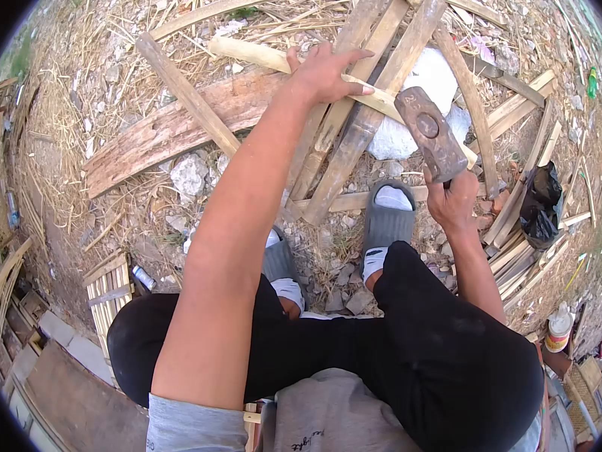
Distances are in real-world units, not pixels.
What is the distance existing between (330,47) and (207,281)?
354mm

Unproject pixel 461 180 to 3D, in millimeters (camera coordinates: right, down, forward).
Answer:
(180, -51, 211)

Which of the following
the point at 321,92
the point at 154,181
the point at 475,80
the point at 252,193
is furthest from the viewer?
the point at 154,181

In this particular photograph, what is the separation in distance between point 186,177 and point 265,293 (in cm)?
29.6

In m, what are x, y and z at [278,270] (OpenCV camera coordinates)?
(-0.051, 0.099, 0.505)

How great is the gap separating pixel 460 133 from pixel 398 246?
27.8 cm

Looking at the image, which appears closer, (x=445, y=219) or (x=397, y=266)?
(x=445, y=219)

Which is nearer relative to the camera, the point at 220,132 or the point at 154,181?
the point at 220,132

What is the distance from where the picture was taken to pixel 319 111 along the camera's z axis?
13.87 inches

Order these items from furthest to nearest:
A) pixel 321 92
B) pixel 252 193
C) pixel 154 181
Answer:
pixel 154 181, pixel 321 92, pixel 252 193

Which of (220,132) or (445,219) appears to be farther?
(220,132)

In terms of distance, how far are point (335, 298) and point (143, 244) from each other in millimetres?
582

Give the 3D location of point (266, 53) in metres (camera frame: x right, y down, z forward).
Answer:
(-0.059, -0.276, 0.293)

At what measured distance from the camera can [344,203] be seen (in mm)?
475

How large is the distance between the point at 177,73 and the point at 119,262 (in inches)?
24.72

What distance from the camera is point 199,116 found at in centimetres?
36.0

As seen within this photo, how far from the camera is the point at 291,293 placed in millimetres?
499

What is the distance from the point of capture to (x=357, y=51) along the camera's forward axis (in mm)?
266

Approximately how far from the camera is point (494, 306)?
0.249m

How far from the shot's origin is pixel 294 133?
228mm

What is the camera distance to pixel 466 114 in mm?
361

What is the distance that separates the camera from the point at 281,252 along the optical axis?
513mm

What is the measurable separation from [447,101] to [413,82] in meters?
0.080
